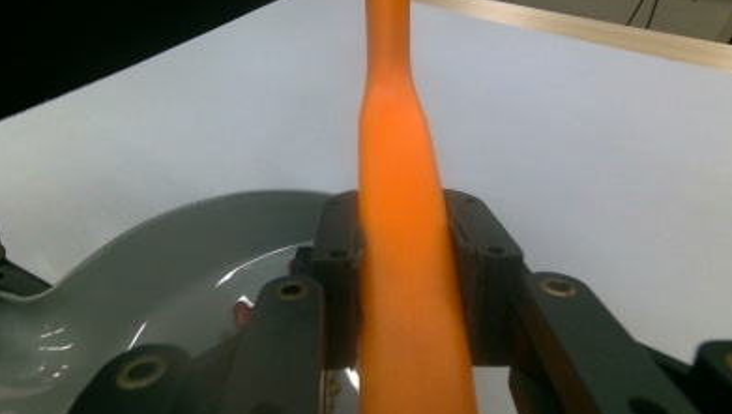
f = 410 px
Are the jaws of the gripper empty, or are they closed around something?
Closed around an object
Could you estimate how far pixel <577, 165> is from the camera in cm?
roughly 24.3 cm
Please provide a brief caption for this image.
Robot gripper holding an orange utensil
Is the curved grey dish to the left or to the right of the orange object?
Left
how far away is pixel <427, 88> from the camera in this shot
Use cm.
roughly 31.6 cm
Range to the pan located at <171, 248> in cm?
roughly 19.8 cm
I need the actual distance from the pan located at <171, 248> to pixel <268, 38>, not the on-screen one. Use cm.
roughly 28.2 cm
